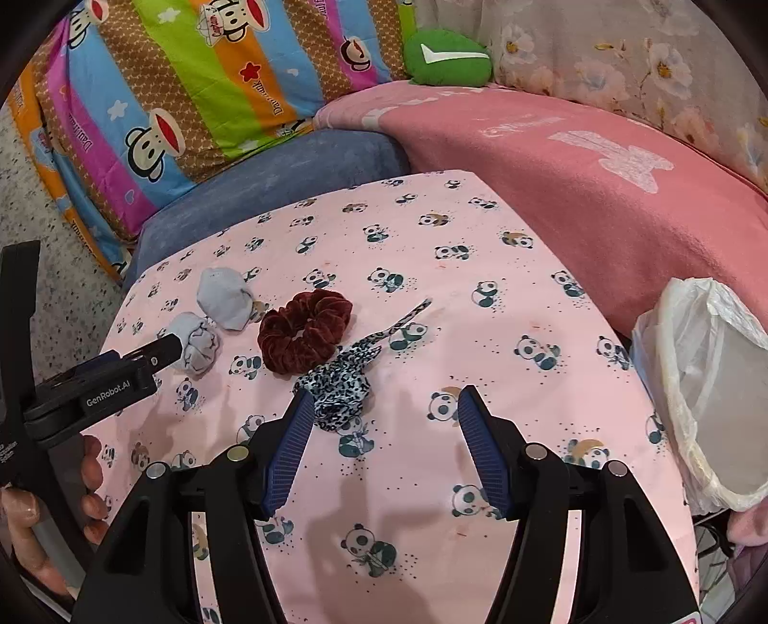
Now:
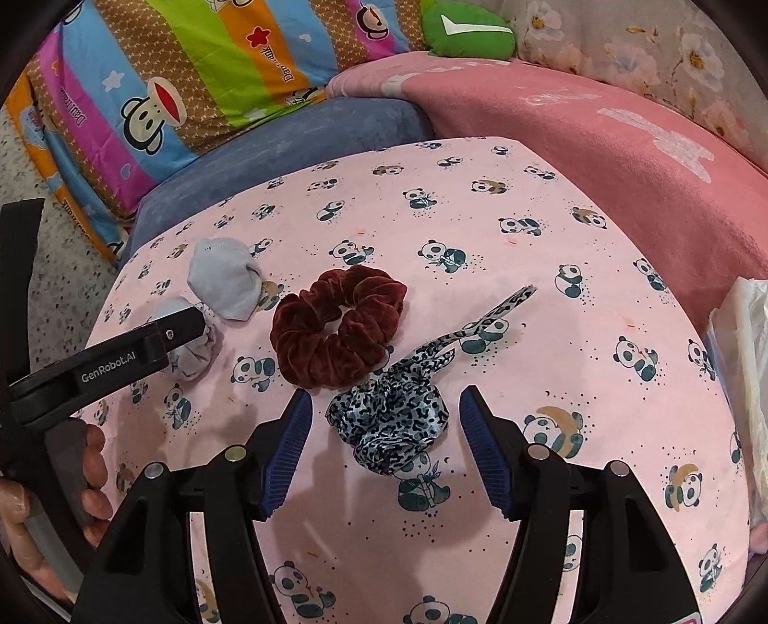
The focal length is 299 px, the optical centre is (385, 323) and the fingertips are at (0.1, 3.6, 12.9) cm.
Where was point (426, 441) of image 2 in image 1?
[353, 403]
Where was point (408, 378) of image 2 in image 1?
[347, 364]
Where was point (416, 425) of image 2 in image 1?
[347, 393]
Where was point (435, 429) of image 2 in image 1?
[358, 395]
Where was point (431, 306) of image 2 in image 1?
[372, 318]
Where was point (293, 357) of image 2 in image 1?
[272, 352]
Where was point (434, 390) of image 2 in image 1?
[359, 370]
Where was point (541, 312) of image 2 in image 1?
[455, 319]
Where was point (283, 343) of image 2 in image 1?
[266, 343]
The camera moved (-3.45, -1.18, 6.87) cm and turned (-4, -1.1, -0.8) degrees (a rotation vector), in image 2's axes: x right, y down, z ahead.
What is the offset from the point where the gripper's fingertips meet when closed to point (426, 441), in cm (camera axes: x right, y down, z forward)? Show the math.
In image 1: (353, 403)
Lens distortion: small
Corrected for the turn = (353, 403) rotated by (4, 1.1, 0.8) degrees = (358, 380)
Disparity in x = 358 − 426 = -68 px
Pixels from centre = 358 − 385 = -27 px
Depth = (focal length × move right − pixels from centre × move ahead) / disparity = (299 × (-3.45) − (-27) × 6.87) / (-68) = (-1031.55 − (-185.49)) / (-68) = -846.06 / (-68) = 12.4 cm
Right of the camera ≈ 1.8 cm
Down from the camera ≈ 5.2 cm
Offset = (right, down, depth) − fingertips = (1.8, 5.2, 12.4) − (0.1, 3.6, 12.9) = (1.7, 1.6, -0.5) cm
Between the fingers? maybe
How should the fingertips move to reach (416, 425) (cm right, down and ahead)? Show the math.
In image 1: (347, 393)
Lens distortion: small
Corrected for the turn = (347, 393) rotated by (4, 1.1, 0.8) degrees = (352, 371)
Disparity in x = 352 − 416 = -64 px
Pixels from centre = 352 − 385 = -33 px
Depth = (focal length × move right − pixels from centre × move ahead) / disparity = (299 × (-3.45) − (-33) × 6.87) / (-64) = (-1031.55 − (-226.71)) / (-64) = -804.84 / (-64) = 12.6 cm
Right of the camera ≈ 1.3 cm
Down from the camera ≈ 4.5 cm
Offset = (right, down, depth) − fingertips = (1.3, 4.5, 12.6) − (0.1, 3.6, 12.9) = (1.2, 0.9, -0.3) cm
Between the fingers? yes
